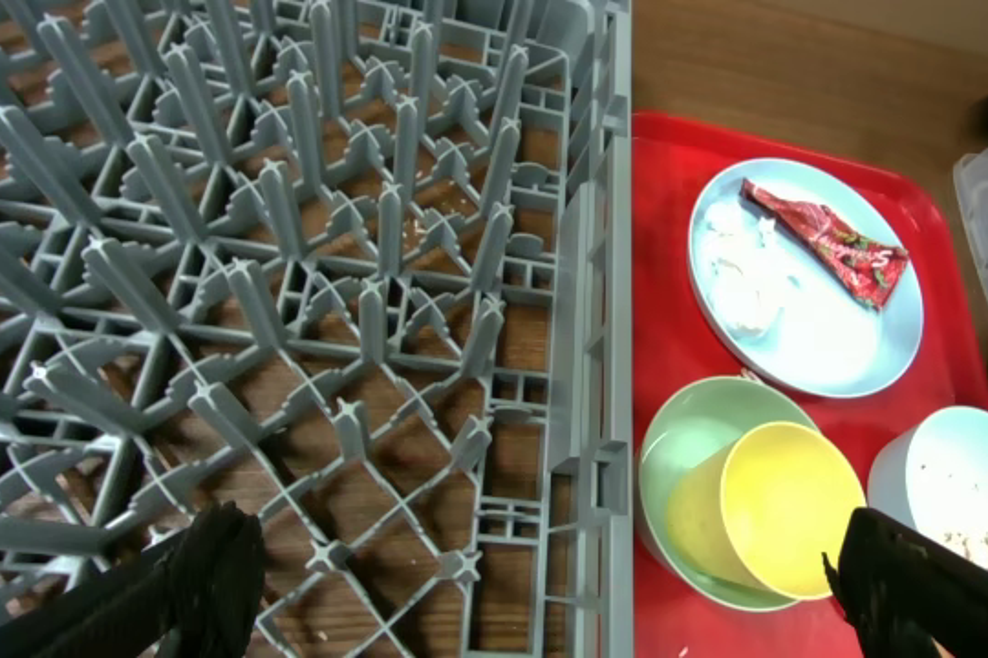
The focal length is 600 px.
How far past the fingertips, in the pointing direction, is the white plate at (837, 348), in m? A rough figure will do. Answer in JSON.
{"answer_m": 0.29}
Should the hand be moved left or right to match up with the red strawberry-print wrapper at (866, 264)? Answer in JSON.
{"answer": "right"}
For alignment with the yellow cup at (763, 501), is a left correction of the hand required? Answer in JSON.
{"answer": false}
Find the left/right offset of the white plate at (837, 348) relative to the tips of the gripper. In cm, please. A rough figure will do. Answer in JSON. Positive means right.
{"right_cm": 20}
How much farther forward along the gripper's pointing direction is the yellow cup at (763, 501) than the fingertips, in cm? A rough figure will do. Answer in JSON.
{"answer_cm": 18}
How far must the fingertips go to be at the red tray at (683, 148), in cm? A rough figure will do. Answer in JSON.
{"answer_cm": 41}
